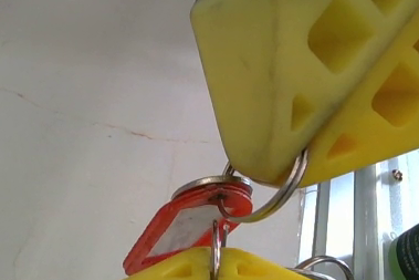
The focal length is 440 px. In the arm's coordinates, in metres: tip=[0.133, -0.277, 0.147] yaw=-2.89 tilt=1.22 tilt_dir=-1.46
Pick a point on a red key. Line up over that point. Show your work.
Red key: at (180, 235)
Spot straight below the gripper: (215, 271)
Error right in the image ≈ -0.006 m
Error up in the image ≈ 0.012 m
Image right, in the arm's axes = (cos(yaw), sin(yaw)) = (cos(-2.89), sin(-2.89)) = (-0.969, -0.249)
Image up, in the arm's axes = (-sin(yaw), cos(yaw)) = (0.249, -0.969)
Move = error right × image right + error up × image up = -0.006 × (-0.969, -0.249) + 0.012 × (0.249, -0.969) = (0.009, -0.010) m
Target = tip + move = (0.133, -0.277) + (0.009, -0.010) = (0.142, -0.287) m
Distance to move = √(0.009² + (-0.010)²) = 0.013 m
Lined up to begin with (within 0.02 m)? 0.013 < 0.02, so yes
